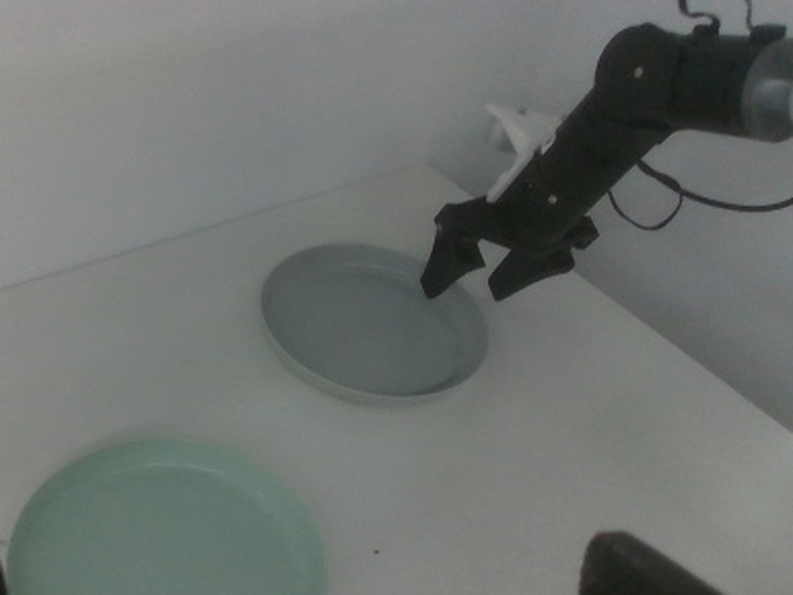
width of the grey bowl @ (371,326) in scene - 178 mm.
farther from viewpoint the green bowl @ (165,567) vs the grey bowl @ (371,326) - The grey bowl.
